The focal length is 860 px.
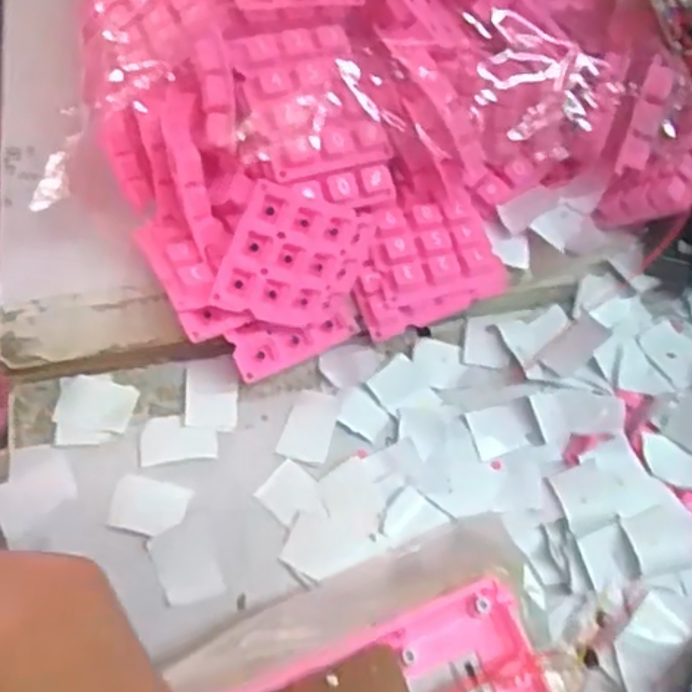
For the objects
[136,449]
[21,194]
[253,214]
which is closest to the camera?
[253,214]

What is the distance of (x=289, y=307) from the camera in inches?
13.18

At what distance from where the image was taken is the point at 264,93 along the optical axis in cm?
32.2

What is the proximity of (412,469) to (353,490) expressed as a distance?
0.025 m

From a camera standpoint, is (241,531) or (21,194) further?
(21,194)

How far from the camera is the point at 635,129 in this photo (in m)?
0.340

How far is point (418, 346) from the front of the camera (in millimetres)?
367

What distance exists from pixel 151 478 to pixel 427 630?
12.2 centimetres

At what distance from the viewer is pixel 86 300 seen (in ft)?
1.187

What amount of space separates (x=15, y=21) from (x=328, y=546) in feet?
1.061

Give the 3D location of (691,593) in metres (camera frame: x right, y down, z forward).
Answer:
(0.127, 0.091, 0.318)

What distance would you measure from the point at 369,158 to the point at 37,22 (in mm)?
229

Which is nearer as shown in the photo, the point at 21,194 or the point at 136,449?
the point at 136,449

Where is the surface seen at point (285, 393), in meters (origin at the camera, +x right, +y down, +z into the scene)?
(-0.025, 0.019, 0.364)

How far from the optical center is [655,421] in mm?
348

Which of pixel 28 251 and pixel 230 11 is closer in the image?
pixel 230 11

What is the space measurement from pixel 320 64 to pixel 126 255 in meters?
0.117

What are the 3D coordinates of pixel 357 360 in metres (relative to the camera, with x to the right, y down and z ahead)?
(0.005, 0.006, 0.367)

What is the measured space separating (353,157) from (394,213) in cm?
3.4

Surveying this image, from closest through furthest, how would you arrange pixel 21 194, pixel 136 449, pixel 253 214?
pixel 253 214 → pixel 136 449 → pixel 21 194

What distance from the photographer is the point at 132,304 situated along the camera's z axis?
1.187 feet

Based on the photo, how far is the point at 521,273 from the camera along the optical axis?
1.217ft

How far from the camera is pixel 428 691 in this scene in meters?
0.286
